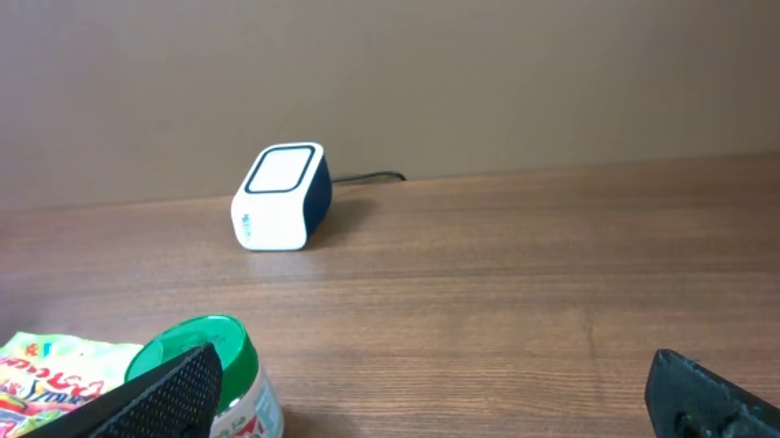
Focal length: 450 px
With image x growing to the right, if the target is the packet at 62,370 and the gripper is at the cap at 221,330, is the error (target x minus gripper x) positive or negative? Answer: negative
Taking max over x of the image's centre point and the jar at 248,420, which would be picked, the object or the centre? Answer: the centre
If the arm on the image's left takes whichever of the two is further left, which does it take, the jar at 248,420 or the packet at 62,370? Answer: the packet
